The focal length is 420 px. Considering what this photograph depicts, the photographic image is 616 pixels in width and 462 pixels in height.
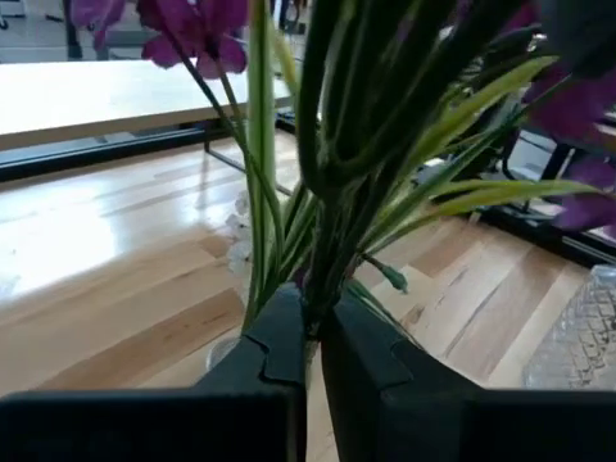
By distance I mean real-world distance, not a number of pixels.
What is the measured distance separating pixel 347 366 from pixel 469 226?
57.4 centimetres

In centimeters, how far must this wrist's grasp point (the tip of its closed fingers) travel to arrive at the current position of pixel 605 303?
29.9

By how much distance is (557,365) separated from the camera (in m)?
0.343

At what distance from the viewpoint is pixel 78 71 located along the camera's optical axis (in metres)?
0.426

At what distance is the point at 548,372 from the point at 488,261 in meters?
0.203

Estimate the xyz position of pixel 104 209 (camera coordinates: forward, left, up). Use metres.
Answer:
(0.473, 0.241, 0.025)

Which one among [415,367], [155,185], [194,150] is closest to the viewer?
[415,367]

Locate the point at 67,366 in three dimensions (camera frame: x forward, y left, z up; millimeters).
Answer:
(290, 177, -100)

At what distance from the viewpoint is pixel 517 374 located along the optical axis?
1.230 ft

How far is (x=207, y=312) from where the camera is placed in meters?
0.365

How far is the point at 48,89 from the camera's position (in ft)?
1.179

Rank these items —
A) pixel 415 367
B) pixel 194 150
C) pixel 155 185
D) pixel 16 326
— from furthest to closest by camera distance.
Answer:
1. pixel 194 150
2. pixel 155 185
3. pixel 16 326
4. pixel 415 367

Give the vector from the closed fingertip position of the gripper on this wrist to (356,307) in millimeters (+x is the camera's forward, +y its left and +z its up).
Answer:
(-18, -8, 3)

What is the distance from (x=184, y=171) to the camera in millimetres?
598

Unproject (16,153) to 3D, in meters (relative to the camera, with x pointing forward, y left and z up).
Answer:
(0.513, 0.383, 0.102)

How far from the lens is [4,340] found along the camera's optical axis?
11.68 inches

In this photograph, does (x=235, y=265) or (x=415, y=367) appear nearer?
(x=415, y=367)

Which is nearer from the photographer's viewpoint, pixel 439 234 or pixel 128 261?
pixel 128 261

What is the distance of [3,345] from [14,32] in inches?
208.54

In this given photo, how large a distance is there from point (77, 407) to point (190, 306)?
1.148 feet

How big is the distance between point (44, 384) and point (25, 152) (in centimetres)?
37.7

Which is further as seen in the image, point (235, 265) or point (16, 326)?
point (235, 265)

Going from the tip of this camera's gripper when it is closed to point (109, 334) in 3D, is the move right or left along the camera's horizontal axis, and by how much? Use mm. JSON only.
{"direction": "left", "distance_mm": 162}

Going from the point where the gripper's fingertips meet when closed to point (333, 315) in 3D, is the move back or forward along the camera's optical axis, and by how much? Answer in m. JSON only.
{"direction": "back", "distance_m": 0.020}

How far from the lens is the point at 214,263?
427 mm

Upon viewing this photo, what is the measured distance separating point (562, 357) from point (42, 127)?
432mm

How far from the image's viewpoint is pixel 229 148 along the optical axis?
700 mm
